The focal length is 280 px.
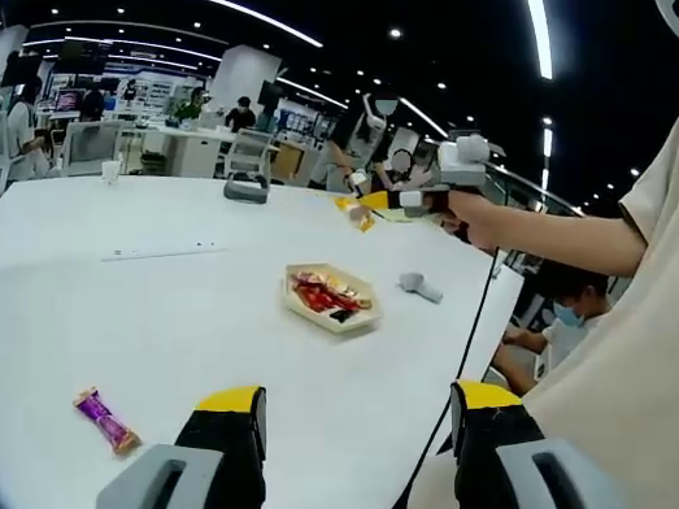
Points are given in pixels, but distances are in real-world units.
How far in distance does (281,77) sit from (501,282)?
18.639 ft

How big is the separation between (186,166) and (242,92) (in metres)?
3.244

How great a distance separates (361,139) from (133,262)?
5.080 feet

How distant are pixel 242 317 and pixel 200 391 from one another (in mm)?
162

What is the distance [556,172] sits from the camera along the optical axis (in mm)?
4195

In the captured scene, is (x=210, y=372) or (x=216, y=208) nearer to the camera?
(x=210, y=372)

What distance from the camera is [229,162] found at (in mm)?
2664

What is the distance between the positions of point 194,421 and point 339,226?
0.986m

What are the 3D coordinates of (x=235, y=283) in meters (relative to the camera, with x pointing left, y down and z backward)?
(0.199, 0.055, -0.499)

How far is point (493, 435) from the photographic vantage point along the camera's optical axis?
6.0 centimetres

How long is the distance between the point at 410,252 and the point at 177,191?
2.961 ft

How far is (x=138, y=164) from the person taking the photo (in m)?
2.880

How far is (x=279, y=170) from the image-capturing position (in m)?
4.579

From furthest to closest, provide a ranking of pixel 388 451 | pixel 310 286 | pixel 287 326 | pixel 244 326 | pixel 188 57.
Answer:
pixel 188 57
pixel 310 286
pixel 287 326
pixel 244 326
pixel 388 451

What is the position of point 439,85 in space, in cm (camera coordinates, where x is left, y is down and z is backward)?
(-174.3, -305.0, -401.6)

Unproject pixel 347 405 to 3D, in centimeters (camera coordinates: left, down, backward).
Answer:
(-0.8, 20.4, -33.2)

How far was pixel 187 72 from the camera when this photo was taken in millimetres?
4150

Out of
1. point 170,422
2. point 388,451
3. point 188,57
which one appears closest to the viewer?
point 170,422

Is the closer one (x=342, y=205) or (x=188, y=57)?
(x=342, y=205)

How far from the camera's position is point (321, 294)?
0.534 metres

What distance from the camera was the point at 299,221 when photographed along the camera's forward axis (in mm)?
945

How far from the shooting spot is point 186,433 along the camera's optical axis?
0.065 m

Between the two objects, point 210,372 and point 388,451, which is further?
point 210,372
